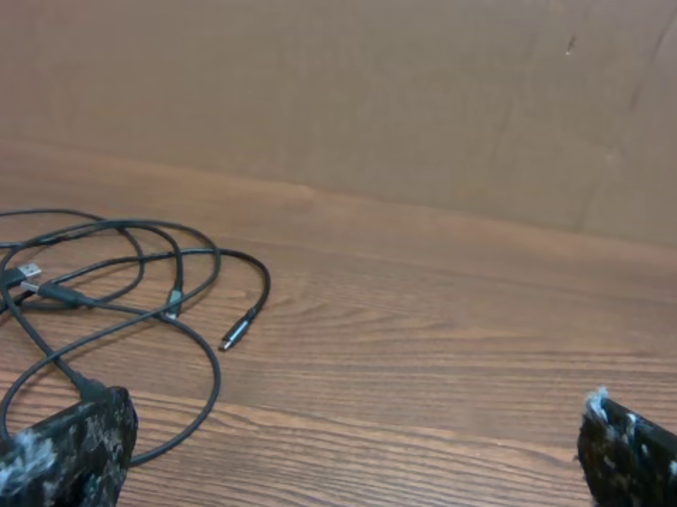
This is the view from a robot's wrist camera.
### Which one is farther, camera-wise: point x=177, y=123 or point x=614, y=369?
point x=177, y=123

### If you measured from the camera, would point x=62, y=406 or point x=340, y=144 be closer?
point x=62, y=406

### Report the depth value at point x=408, y=268. (in cm)
47cm

